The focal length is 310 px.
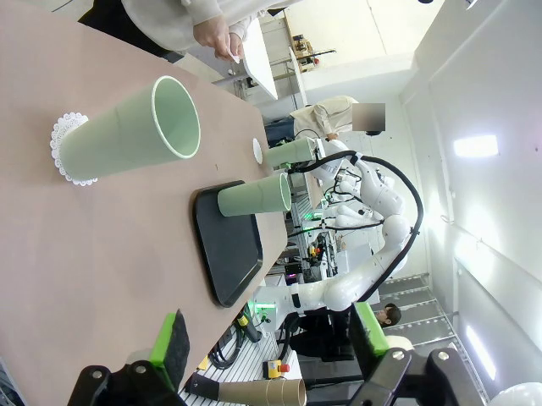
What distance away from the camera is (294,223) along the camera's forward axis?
8.516 feet

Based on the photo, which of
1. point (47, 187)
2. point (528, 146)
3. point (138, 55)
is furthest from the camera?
point (528, 146)

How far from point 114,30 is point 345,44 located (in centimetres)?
458.9

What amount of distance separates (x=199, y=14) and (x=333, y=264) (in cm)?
282.5

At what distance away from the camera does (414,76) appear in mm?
3903

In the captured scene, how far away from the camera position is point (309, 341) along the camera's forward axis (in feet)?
9.180

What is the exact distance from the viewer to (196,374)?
699 mm

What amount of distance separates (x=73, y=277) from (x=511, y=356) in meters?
3.643

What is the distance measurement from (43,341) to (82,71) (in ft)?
1.151

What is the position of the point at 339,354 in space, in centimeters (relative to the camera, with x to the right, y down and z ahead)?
(69.5, 147.2, 275.5)

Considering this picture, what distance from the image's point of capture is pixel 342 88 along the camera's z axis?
4135mm

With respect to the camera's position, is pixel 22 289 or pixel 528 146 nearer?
pixel 22 289

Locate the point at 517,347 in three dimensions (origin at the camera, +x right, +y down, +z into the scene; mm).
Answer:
(2485, 1408, 2094)

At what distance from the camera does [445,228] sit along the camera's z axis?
13.159 feet

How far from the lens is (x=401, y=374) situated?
78 millimetres

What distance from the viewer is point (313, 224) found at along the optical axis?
2.789 m

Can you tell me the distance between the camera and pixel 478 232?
299.2 cm

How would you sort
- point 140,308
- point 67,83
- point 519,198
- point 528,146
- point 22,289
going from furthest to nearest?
point 519,198
point 528,146
point 140,308
point 67,83
point 22,289

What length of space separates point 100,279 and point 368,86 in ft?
14.869

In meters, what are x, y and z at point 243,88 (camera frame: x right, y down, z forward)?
(-0.359, -1.659, 4.101)

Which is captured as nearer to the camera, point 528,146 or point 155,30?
point 155,30

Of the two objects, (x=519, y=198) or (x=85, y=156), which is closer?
(x=85, y=156)

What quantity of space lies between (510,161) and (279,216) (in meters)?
2.409
